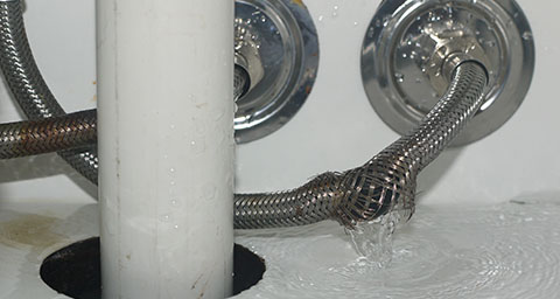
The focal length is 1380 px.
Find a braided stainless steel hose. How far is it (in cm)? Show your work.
Pixel: (375, 174)
Edges: (237, 228), (482, 102)
Apparent size = √((482 - 237)² + (228 - 102)²) = 276 px
True size ≈ 10.5 cm
Depth = focal length · true size / apparent size = 1380 · 10.5 / 276 = 52.5 cm
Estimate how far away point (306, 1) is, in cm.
58.4
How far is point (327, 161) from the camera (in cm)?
60.3
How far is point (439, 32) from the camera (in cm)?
59.3
